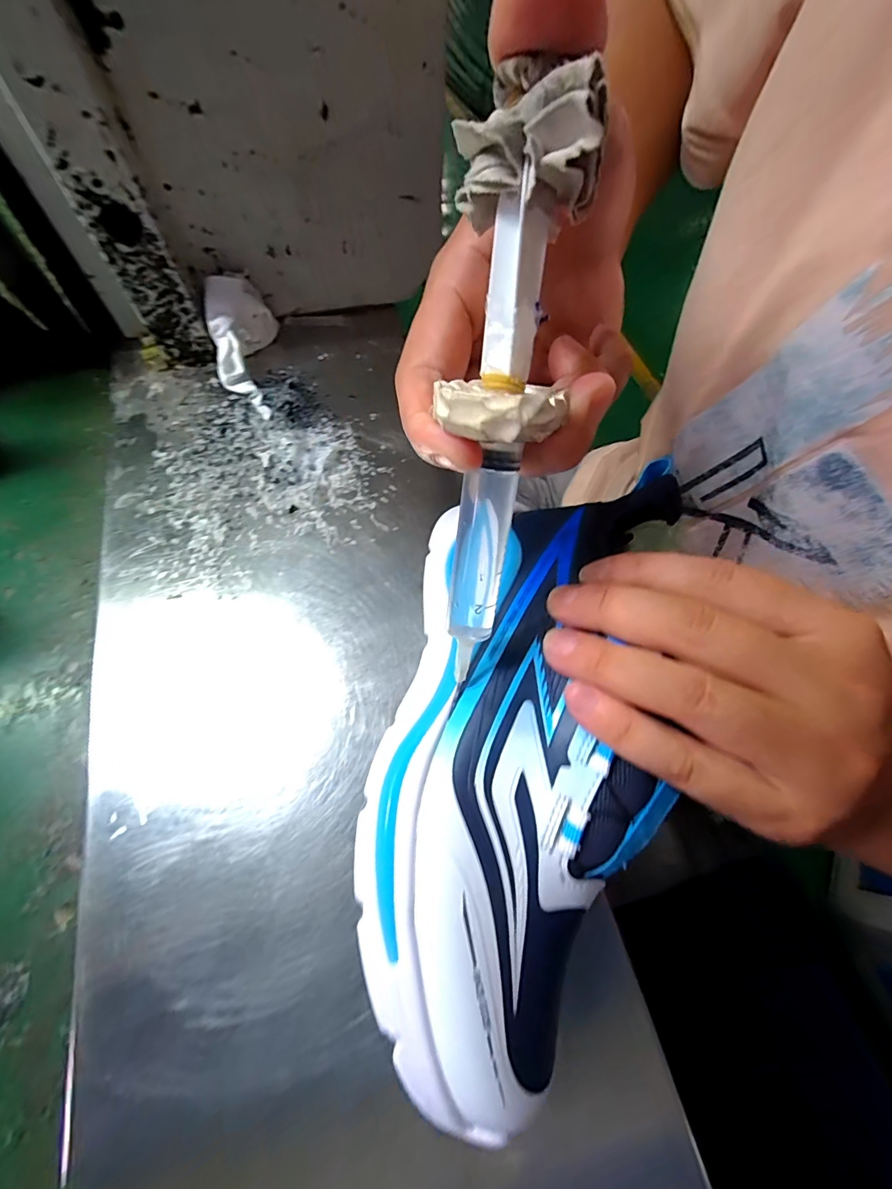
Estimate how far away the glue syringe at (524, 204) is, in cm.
11.2
